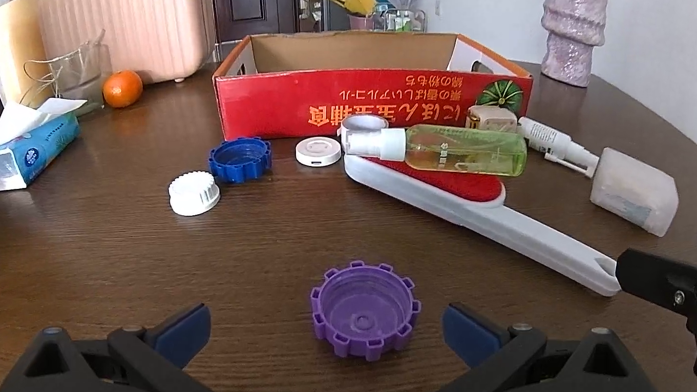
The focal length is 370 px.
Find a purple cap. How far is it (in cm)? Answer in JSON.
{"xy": [362, 315], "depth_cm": 18.7}
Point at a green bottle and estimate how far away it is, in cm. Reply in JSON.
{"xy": [461, 144], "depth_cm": 23.5}
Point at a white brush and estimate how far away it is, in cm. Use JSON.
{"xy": [466, 208], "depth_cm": 23.4}
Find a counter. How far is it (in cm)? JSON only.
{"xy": [85, 261], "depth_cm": 23.2}
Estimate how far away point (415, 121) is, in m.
0.36
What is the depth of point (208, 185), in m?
0.27
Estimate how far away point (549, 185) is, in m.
0.29
